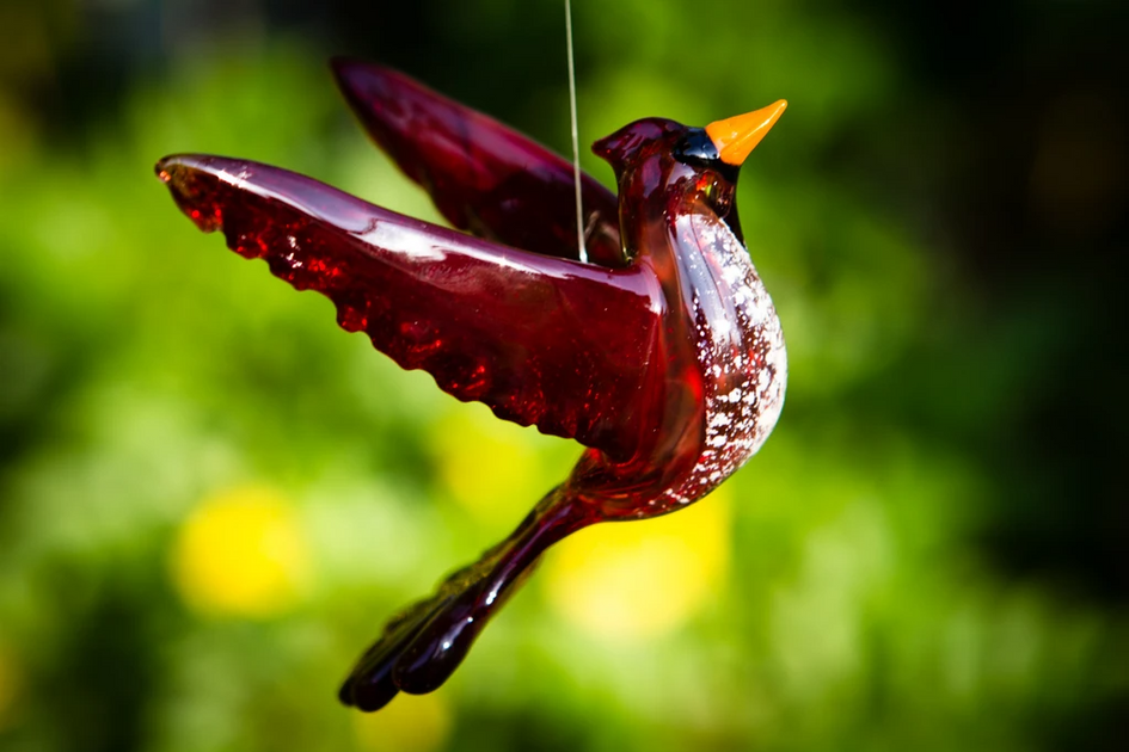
**What's the grasp width for the glass bird figurine?
Options: 3 inches | 2 inches**
3 inches

